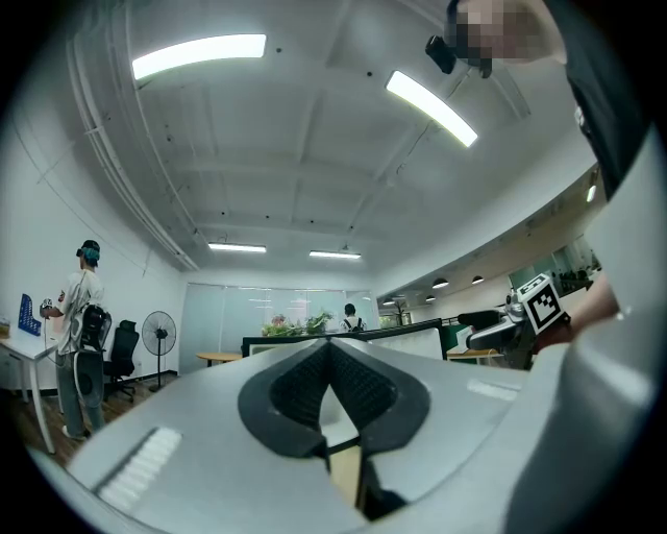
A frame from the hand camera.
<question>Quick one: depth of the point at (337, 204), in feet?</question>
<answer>Approximately 11.9 ft.</answer>
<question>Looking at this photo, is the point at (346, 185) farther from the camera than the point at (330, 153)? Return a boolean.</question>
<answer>True</answer>
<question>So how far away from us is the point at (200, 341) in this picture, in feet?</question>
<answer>Approximately 10.2 ft.</answer>
